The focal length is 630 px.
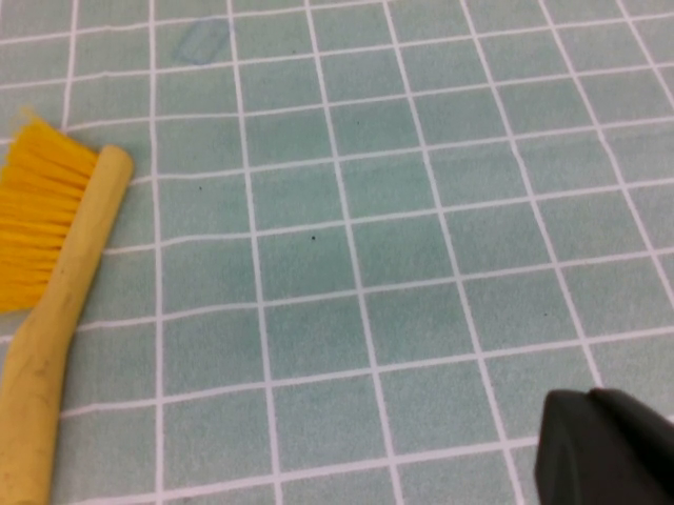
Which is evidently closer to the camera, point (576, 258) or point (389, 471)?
point (389, 471)

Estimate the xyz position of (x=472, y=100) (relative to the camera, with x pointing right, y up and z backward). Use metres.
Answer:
(0.085, 0.095, -0.376)

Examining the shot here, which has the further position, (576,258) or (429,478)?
(576,258)

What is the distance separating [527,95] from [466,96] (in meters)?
0.036

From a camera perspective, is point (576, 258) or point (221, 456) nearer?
point (221, 456)

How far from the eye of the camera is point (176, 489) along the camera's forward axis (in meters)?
0.267

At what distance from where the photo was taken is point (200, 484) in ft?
0.880

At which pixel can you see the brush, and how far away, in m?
(47, 305), 0.291 m

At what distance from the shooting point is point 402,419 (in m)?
0.283

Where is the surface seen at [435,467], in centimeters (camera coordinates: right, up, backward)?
(4.6, -8.9, -27.4)

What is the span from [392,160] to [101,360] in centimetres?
18.3

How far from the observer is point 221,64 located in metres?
0.386

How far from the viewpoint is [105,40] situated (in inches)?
15.53

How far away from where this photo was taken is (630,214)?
339 millimetres

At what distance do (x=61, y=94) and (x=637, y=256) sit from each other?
331 millimetres

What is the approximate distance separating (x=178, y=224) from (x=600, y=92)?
25.9cm

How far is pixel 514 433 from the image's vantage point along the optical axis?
28.2 cm

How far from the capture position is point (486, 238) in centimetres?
33.0
